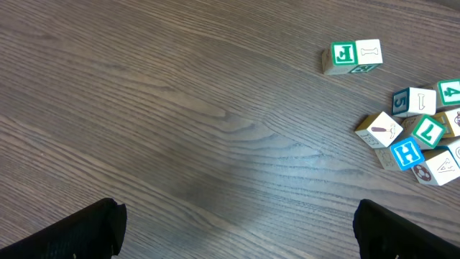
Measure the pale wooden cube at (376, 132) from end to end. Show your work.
Actual span ≈ 3.8 cm
Endpoints: (367, 143), (390, 117)
Span in the image = √((390 − 367)² + (143 − 117)²) = 35 px
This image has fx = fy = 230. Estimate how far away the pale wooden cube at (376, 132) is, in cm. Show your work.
Distance = focal length × actual span ÷ span in the image = 230 × 3.8 ÷ 35 = 25.0 cm
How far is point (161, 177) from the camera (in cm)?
29.0
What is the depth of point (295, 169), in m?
0.289
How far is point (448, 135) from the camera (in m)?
0.268
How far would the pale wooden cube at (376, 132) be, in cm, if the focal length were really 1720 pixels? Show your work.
Distance = focal length × actual span ÷ span in the image = 1720 × 3.8 ÷ 35 = 186.7 cm
